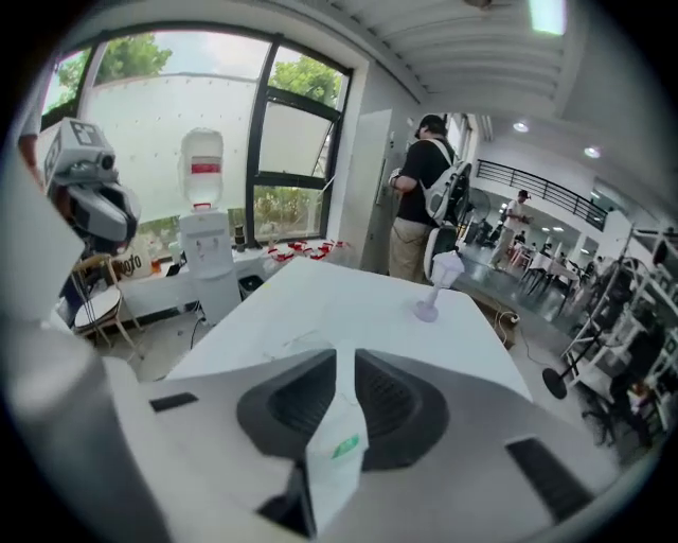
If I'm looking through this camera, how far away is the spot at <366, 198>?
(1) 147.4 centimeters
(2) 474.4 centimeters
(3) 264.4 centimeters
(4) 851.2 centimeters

(1) 147.4 centimeters

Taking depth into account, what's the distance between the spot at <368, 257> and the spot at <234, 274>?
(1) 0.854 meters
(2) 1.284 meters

(2) 1.284 meters

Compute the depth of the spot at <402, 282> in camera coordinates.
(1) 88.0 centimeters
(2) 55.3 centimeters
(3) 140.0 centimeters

(2) 55.3 centimeters

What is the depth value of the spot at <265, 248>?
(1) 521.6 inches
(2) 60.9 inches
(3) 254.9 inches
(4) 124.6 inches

(2) 60.9 inches

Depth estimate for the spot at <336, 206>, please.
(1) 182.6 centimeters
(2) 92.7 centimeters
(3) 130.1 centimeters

(1) 182.6 centimeters

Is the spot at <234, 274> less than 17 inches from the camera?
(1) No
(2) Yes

(1) No

